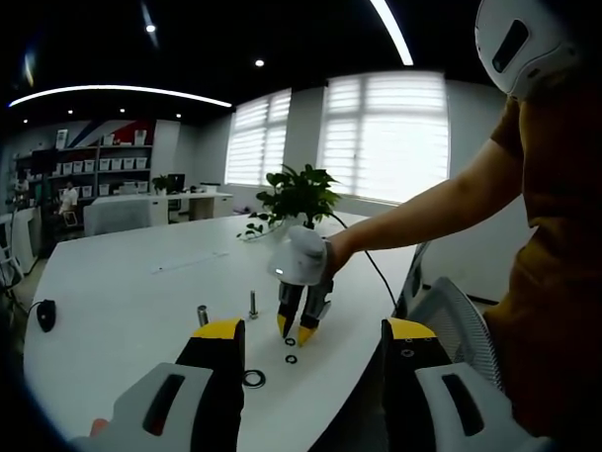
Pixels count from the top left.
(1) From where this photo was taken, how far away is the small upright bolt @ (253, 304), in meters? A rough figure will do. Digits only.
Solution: 0.39
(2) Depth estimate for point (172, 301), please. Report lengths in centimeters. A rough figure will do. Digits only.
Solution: 39
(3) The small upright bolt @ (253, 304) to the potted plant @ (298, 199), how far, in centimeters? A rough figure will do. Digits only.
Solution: 66
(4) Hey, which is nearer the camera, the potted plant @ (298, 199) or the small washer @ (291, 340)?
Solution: small washer
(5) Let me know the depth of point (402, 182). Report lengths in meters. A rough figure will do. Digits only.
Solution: 2.01
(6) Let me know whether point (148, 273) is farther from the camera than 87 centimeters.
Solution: No
